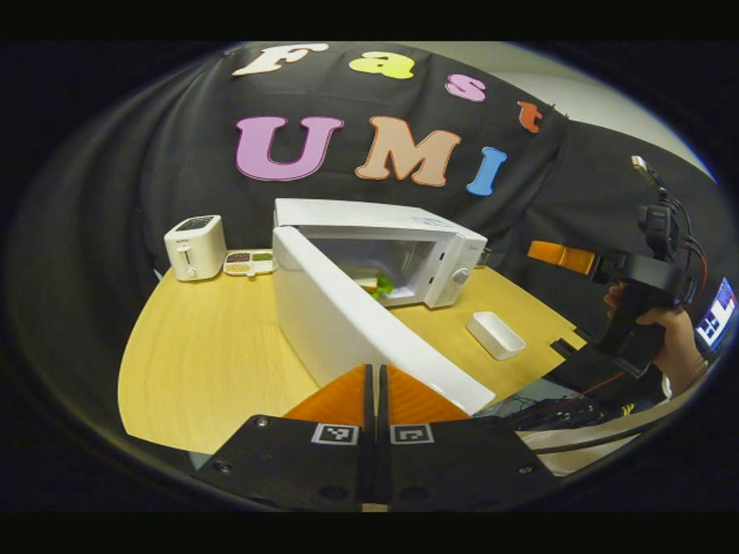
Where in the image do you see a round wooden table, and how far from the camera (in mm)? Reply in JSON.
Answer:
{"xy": [206, 362], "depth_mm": 325}

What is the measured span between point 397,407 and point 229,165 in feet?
2.570

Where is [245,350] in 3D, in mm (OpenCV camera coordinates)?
(-218, 144, 373)

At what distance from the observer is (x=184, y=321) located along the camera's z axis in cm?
39.1

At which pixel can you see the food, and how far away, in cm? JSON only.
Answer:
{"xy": [372, 284], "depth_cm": 51.1}

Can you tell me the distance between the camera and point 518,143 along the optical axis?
68.8 cm

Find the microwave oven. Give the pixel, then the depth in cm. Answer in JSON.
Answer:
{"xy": [414, 246], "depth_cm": 55.6}

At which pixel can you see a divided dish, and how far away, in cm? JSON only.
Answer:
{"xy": [249, 262], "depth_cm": 63.3}

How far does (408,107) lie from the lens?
2.051ft

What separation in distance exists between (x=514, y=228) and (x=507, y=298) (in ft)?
1.254

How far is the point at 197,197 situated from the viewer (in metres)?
0.586

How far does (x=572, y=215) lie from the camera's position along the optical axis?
0.814m

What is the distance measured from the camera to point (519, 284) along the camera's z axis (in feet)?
3.405

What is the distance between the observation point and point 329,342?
222 mm

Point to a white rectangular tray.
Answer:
(495, 335)

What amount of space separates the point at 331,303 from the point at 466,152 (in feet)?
2.773

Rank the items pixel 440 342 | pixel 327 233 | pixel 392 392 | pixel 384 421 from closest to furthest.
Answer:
pixel 384 421, pixel 392 392, pixel 327 233, pixel 440 342

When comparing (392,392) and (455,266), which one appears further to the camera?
(455,266)

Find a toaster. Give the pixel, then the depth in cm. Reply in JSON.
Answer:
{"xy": [195, 246], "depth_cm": 48.2}

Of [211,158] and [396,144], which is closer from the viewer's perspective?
[211,158]

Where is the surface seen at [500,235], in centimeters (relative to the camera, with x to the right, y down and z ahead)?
(55.1, -19.9, 91.9)

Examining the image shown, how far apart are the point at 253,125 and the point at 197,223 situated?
1.174 ft

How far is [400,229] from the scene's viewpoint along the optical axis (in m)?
0.424
